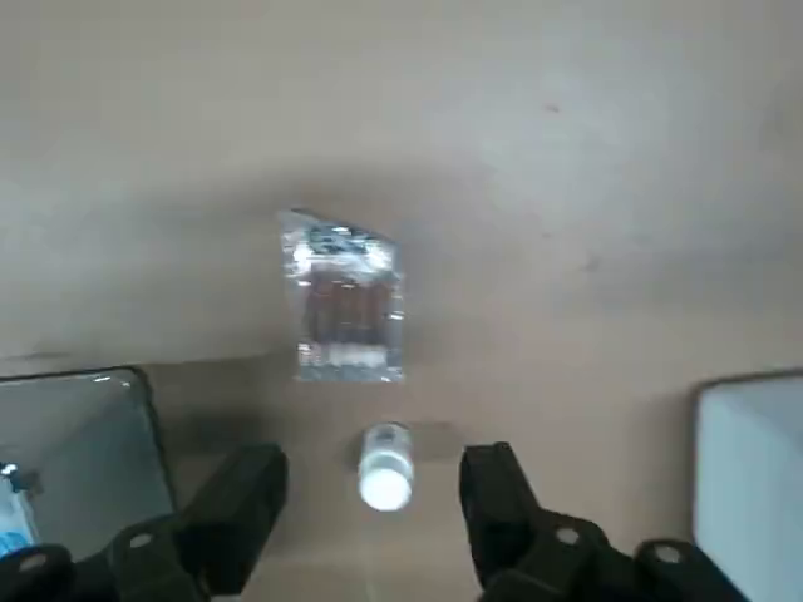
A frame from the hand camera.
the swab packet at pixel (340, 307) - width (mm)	75
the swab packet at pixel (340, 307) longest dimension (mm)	110
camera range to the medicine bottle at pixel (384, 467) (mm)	299
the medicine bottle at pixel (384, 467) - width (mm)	36
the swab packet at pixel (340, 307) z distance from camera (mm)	329
